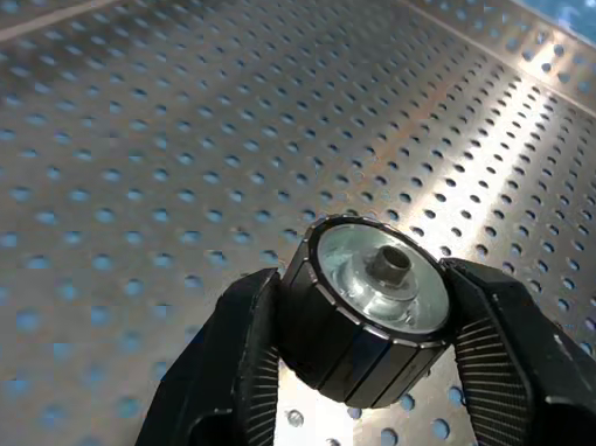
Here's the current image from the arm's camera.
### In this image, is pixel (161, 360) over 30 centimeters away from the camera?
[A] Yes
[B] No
[B]

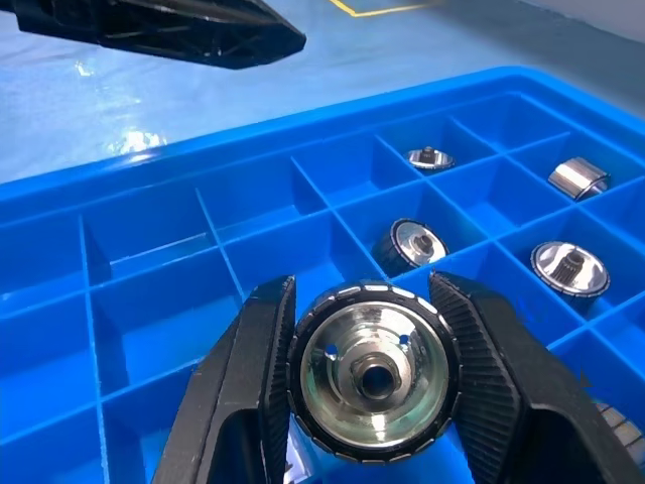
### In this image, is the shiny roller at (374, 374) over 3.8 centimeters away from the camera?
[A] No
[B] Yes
[B]

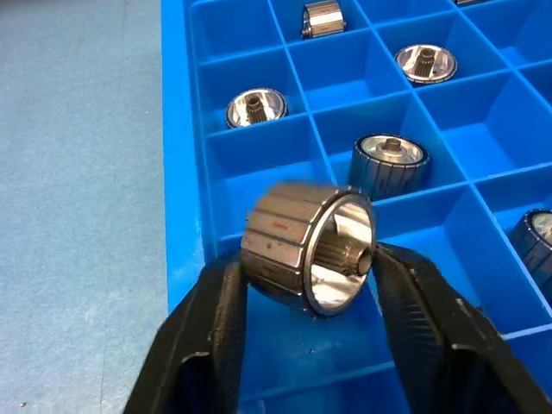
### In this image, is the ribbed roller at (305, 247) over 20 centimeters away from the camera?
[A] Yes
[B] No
[B]

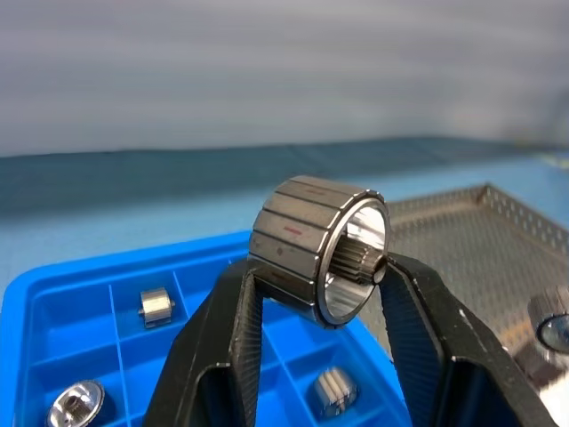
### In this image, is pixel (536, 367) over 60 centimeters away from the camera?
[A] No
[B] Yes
[A]

